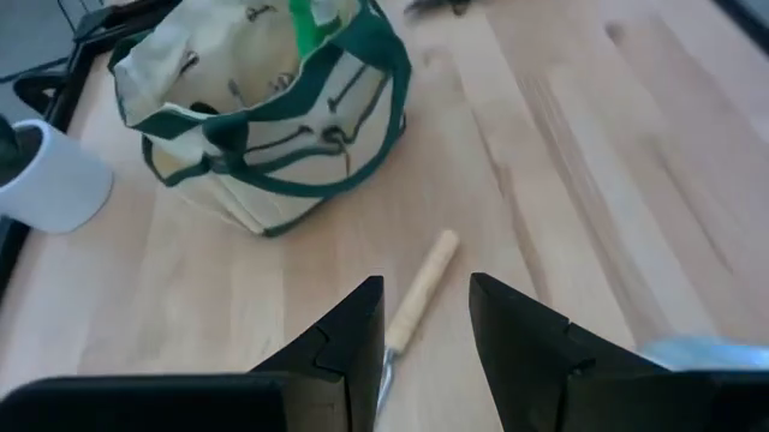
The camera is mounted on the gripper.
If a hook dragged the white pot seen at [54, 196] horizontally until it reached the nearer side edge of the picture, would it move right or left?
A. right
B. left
B.
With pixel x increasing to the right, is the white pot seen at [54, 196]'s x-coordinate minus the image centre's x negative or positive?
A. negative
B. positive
A.
